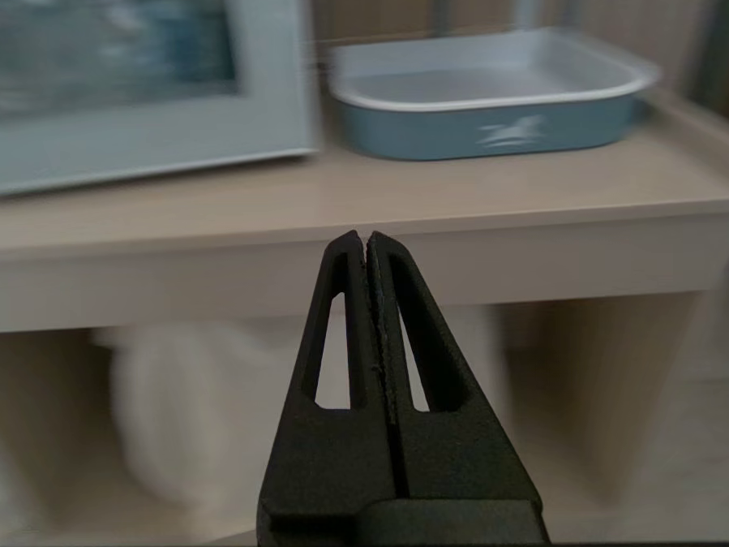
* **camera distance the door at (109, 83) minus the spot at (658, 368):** -191 mm.
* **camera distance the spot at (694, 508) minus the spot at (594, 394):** 387 mm.
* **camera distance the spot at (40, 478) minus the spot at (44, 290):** 247 mm.
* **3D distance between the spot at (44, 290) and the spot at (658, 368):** 697 mm.
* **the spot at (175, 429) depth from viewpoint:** 709 mm.
